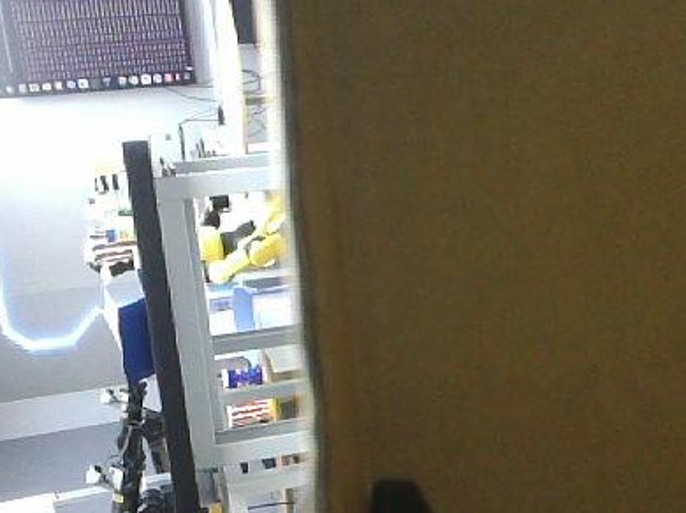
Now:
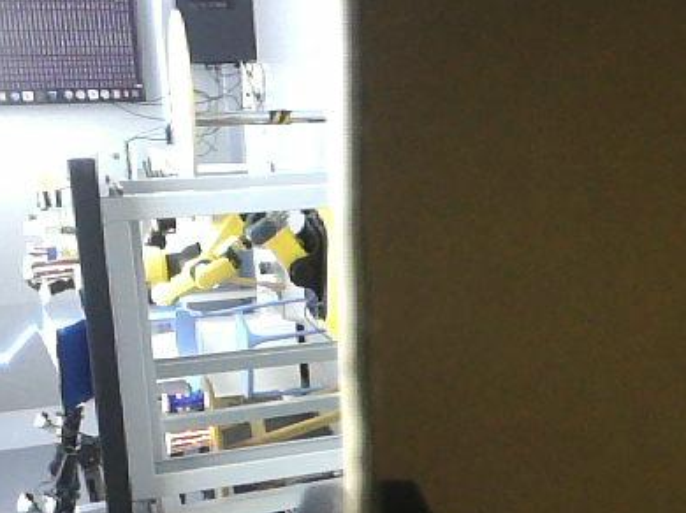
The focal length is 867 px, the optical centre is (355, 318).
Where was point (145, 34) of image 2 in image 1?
[194, 17]
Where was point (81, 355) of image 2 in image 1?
[142, 333]
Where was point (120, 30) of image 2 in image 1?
[169, 14]
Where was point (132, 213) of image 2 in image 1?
[186, 192]
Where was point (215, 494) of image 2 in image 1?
[276, 463]
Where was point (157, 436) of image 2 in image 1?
[217, 408]
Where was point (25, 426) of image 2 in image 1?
[93, 404]
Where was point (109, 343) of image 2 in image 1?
[168, 319]
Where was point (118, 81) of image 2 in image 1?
[170, 65]
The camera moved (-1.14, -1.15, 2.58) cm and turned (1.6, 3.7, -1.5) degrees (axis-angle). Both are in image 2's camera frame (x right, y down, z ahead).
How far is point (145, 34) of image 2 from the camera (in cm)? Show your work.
In image 1: (194, 17)
Lens distortion: small
Corrected for the turn = (194, 17) rotated by (-1.6, -3.7, 1.5) degrees = (145, 35)
Shift in y = 35 − 34 = 1 px, too small to triangulate
Depth by eye ≈ 520.0 cm
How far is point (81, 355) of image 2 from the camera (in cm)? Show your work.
In image 1: (142, 333)
Lens distortion: small
Corrected for the turn = (142, 333) rotated by (-1.6, -3.7, 1.5) degrees = (81, 351)
Shift in y = 351 − 355 = -4 px, too small to triangulate
Depth by eye ≈ 203.8 cm
